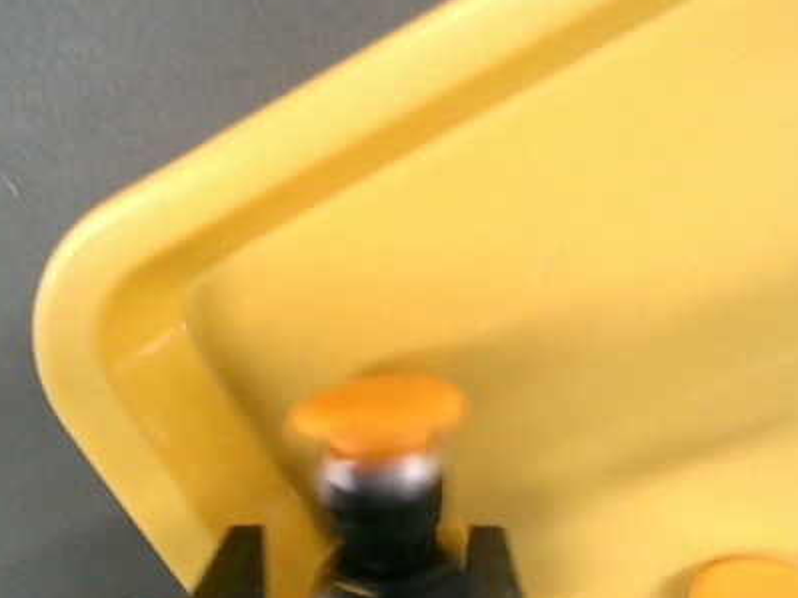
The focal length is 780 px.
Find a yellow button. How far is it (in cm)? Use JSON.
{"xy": [377, 417], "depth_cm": 17.2}
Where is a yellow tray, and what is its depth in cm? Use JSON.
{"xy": [795, 85], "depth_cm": 17.6}
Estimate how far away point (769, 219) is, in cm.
18.4
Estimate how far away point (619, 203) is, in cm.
18.3
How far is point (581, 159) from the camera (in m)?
0.18
